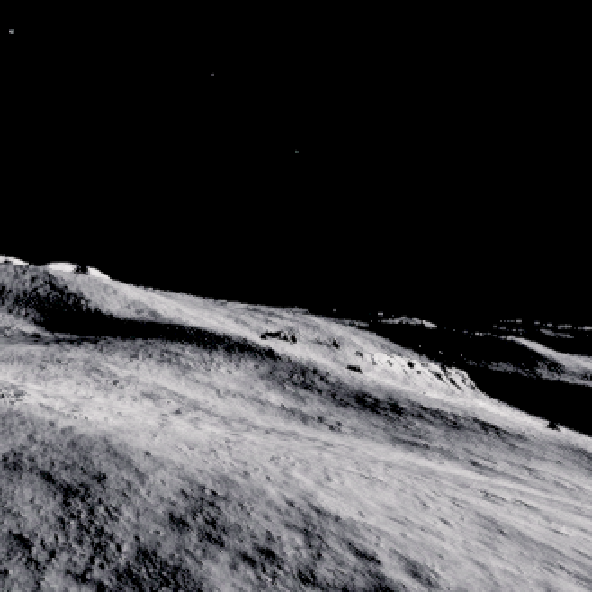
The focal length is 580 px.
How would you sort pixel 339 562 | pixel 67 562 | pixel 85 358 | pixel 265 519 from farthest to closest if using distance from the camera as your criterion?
pixel 85 358 > pixel 265 519 > pixel 339 562 > pixel 67 562

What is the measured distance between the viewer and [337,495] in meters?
15.6

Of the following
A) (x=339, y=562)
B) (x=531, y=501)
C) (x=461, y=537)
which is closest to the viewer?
(x=339, y=562)

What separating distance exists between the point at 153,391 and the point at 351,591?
35711mm

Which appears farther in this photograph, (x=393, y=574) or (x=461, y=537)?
(x=461, y=537)

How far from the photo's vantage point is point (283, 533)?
11.8 meters

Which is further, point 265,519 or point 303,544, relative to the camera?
point 265,519

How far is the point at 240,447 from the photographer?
19.3 meters

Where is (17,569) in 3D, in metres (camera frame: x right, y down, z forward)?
(-4.36, 4.30, 8.32)

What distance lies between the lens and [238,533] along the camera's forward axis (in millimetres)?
11305

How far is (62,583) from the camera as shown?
27.2 feet

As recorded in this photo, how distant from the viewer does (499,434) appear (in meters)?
62.6

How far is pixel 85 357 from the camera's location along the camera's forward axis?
183 ft

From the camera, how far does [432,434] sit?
5715cm

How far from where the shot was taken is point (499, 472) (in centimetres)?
4557

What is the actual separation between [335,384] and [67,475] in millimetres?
65227

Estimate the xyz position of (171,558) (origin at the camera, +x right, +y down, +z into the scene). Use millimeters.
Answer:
(-2208, 4642, 9726)

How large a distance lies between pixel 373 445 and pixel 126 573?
37.5 meters

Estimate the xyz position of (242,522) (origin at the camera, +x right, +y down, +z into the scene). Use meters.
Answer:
(-1.19, 4.80, 11.84)

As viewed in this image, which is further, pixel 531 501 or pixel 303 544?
pixel 531 501

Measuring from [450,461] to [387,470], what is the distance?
24758 millimetres

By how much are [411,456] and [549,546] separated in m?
26.9

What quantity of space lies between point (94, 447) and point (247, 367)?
61595mm
